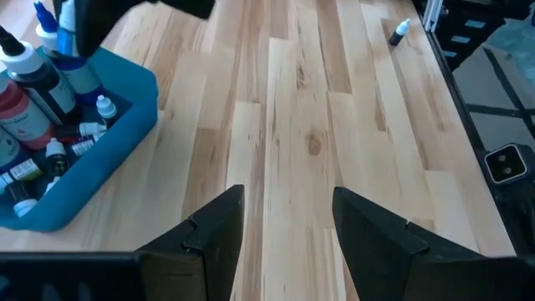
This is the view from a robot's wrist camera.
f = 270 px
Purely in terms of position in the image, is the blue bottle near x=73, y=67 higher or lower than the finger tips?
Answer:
higher
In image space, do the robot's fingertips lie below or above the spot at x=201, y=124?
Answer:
below
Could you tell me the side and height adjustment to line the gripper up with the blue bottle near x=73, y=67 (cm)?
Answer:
left by 21.8 cm, up by 4.5 cm
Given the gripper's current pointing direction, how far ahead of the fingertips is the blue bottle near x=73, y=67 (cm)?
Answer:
19.8 cm
